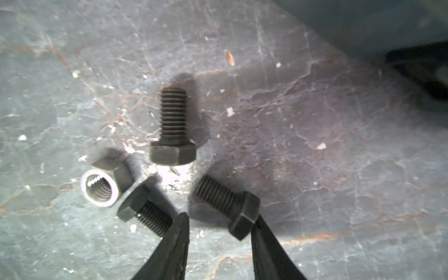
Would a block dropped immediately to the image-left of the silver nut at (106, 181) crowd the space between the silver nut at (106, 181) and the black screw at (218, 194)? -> No.
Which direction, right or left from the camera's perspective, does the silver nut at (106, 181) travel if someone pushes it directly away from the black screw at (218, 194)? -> Left.
